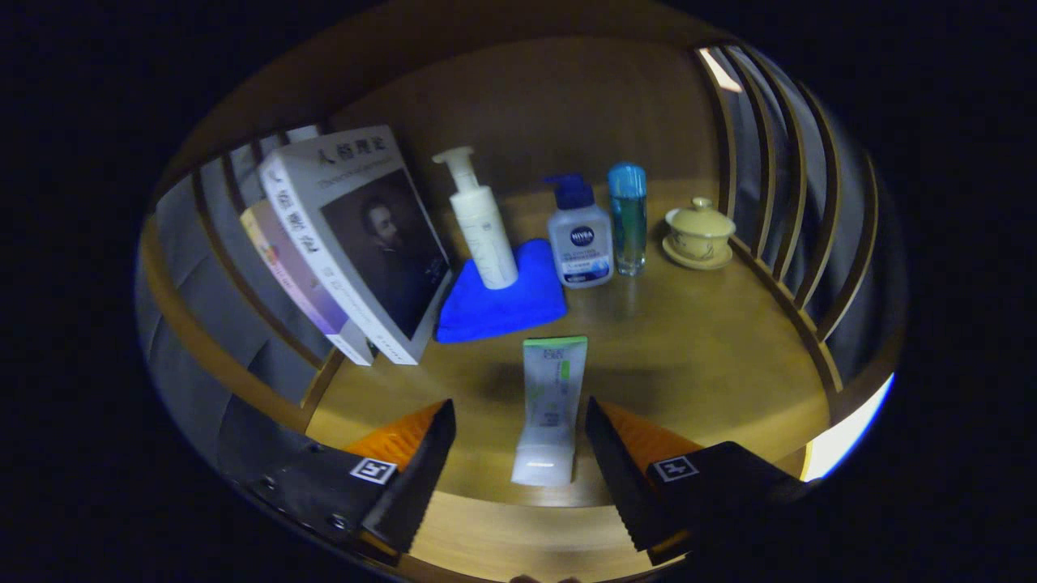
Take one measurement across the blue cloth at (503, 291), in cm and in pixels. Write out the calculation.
Actual size ≈ 12.9 cm
Opposite edges: (441, 309), (556, 276)
Size in pixels = √((556 − 441)² + (309 − 276)²) = 120 px
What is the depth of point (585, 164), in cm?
27.6
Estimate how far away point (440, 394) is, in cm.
22.1
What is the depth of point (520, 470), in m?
0.134
